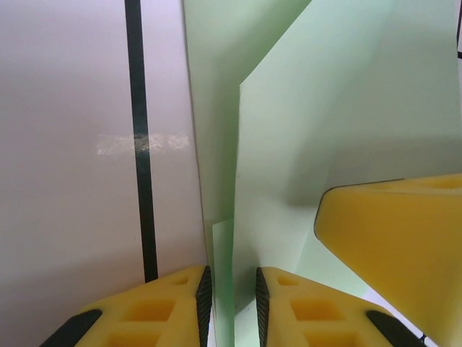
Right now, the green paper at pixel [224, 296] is 1.1 cm from the gripper tips.
